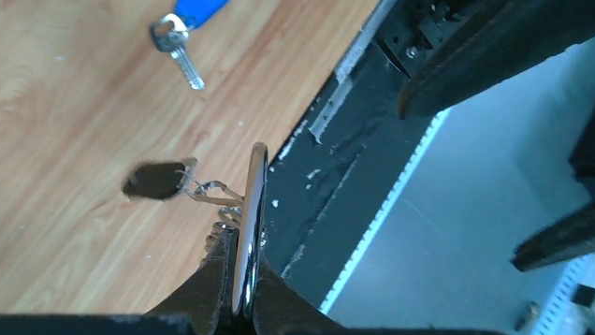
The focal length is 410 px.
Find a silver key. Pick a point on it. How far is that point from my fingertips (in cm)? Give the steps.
Where the fingertips would meet: pixel (236, 238), depth ≈ 14.9 cm
Silver key: pixel (167, 28), depth ≈ 27.0 cm
Forward = object depth - fingertip depth = 27.0 - 14.9 = 12.1 cm
Right of the fingertips ≈ -4.7 cm
Down from the fingertips ≈ -12.6 cm
Distance = sqrt(forward^2 + right^2 + down^2) = sqrt(12.1^2 + (-4.7)^2 + (-12.6)^2) = 18.1 cm
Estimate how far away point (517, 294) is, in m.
0.50
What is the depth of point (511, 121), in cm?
45.0
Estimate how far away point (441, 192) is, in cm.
41.4
